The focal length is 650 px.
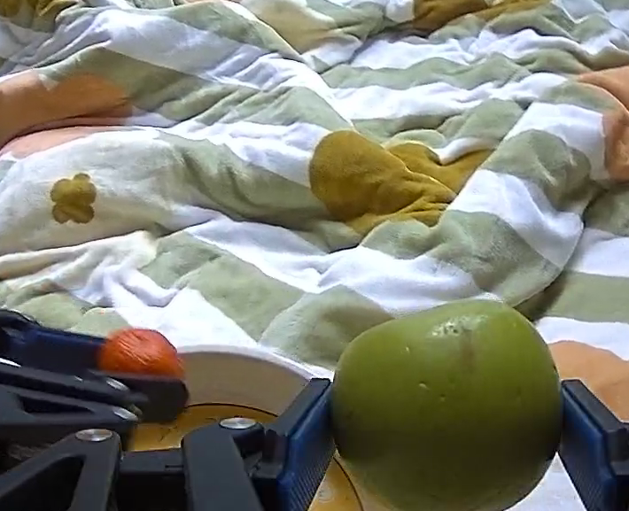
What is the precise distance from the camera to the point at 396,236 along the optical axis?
0.572 meters

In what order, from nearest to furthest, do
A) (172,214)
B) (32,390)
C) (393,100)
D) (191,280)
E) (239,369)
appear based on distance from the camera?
(32,390) → (239,369) → (191,280) → (172,214) → (393,100)

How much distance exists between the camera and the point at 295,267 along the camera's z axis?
25.32 inches

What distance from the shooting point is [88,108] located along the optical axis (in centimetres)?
85.7

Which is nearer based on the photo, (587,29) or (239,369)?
(239,369)

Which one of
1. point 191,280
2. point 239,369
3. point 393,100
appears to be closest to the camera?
point 239,369

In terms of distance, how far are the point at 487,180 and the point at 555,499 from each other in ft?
1.257

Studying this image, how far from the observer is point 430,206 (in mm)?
603

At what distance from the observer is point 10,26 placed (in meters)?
0.982

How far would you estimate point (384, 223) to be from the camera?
1.972 ft

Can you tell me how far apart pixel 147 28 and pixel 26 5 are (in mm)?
294

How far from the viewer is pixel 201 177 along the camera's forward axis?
719mm

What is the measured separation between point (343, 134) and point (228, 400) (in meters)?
0.423

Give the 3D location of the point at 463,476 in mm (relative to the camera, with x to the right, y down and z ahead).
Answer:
(26, 41, 115)

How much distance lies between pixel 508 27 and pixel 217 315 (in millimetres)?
584

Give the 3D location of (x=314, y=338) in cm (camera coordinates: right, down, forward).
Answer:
(0.0, 6.3, 50.5)

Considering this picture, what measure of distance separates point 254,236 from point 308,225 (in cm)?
5.8

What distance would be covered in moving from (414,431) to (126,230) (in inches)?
25.59

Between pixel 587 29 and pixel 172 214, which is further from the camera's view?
pixel 587 29

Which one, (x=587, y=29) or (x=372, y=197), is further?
(x=587, y=29)

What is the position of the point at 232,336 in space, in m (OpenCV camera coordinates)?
(-0.073, 0.070, 0.579)

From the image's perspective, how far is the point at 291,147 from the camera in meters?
0.697

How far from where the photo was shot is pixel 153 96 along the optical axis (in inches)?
33.98
